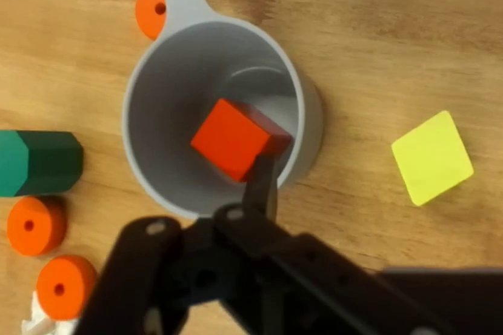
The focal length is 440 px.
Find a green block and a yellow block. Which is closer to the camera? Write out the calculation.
Green block: pixel (31, 163), depth ≈ 24.0 cm
Yellow block: pixel (433, 159), depth ≈ 18.7 cm
Compare the depths: 18.7 < 24.0
Closer to the camera: yellow block
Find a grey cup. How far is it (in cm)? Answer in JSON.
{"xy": [311, 126], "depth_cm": 19.4}
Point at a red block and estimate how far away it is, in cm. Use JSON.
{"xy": [230, 140], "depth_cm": 21.0}
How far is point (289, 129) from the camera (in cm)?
23.5
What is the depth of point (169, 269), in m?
0.10
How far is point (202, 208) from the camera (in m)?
0.19
